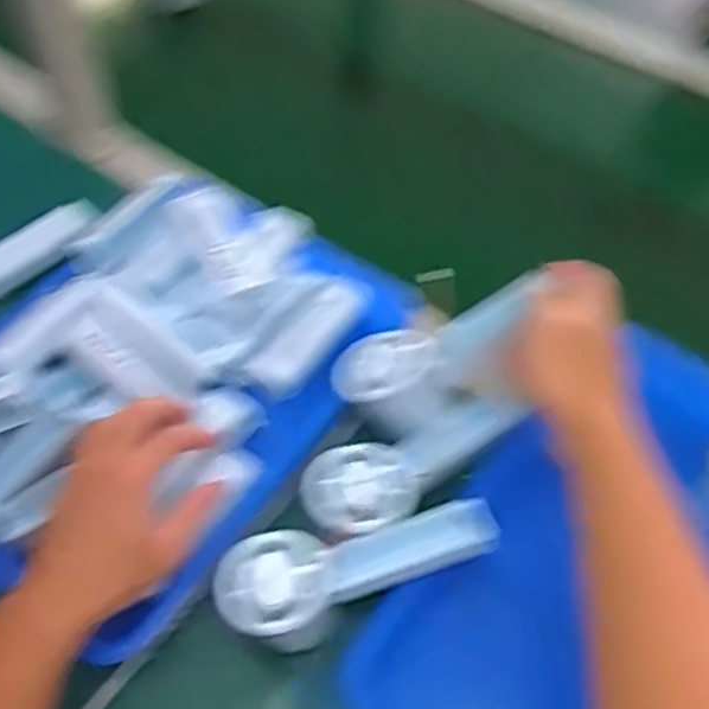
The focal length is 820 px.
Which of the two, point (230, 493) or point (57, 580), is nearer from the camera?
point (57, 580)

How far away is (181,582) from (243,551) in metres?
0.056

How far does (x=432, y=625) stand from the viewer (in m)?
0.482

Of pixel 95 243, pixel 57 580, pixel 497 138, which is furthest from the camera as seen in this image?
pixel 497 138

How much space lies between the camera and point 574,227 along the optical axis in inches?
47.65

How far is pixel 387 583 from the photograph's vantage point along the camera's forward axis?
0.485 metres

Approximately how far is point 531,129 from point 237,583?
838 mm

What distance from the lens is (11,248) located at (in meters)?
0.659

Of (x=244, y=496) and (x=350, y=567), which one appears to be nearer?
(x=350, y=567)

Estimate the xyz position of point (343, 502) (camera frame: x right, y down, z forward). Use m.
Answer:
(-0.007, 0.089, 0.495)

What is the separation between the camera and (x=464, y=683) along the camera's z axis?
464 mm

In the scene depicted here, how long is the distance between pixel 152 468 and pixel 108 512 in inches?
1.43

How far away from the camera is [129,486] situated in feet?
1.543

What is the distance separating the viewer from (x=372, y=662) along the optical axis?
0.478 meters

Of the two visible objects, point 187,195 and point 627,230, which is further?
point 627,230

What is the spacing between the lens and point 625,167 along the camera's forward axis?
1145mm

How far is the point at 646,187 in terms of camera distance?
117.2cm

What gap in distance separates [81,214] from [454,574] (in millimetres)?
426

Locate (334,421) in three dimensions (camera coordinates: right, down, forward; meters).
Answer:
(-0.014, 0.048, 0.584)

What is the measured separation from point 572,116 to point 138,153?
23.80 inches

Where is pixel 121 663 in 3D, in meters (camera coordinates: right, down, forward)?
(-0.140, 0.186, 0.485)

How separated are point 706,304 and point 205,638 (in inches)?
40.31

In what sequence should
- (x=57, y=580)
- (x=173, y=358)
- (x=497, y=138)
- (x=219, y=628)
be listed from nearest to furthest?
(x=57, y=580)
(x=219, y=628)
(x=173, y=358)
(x=497, y=138)
